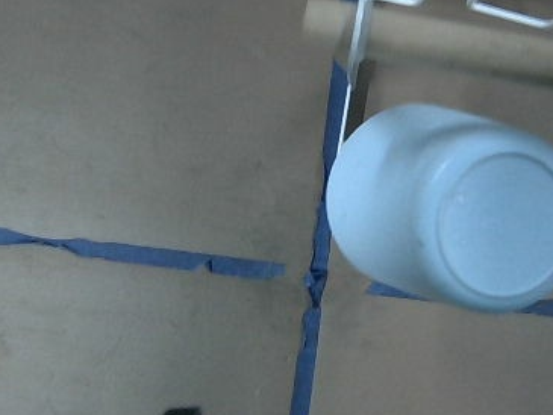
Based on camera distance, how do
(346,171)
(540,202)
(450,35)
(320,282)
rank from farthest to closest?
(320,282), (346,171), (540,202), (450,35)

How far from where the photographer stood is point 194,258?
382 mm

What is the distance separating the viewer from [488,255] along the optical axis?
7.97 inches

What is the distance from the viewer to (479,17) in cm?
34.4

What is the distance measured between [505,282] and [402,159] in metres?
0.05

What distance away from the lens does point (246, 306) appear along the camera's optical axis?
0.38 metres

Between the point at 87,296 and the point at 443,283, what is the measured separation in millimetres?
241

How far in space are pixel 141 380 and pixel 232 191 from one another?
0.11 meters

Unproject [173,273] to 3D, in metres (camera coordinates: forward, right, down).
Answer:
(0.385, -0.054, 0.035)

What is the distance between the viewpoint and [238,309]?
1.254 ft

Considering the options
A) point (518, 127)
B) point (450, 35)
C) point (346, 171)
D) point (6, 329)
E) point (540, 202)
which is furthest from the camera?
point (6, 329)

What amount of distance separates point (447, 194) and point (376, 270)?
63 millimetres

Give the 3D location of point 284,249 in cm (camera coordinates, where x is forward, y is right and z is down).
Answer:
(37.5, 0.4, 2.2)

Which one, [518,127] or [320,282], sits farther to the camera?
[320,282]

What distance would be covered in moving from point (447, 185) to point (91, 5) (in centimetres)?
24.5

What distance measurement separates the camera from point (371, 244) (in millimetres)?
241

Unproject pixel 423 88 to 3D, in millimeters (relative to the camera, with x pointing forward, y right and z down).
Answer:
(354, 76, -61)

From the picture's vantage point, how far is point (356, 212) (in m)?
0.25

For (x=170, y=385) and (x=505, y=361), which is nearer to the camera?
(x=505, y=361)

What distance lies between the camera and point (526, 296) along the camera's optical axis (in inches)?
8.09

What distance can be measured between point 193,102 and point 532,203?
0.21 m

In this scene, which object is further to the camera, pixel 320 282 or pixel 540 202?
pixel 320 282

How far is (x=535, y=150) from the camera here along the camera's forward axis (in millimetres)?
199
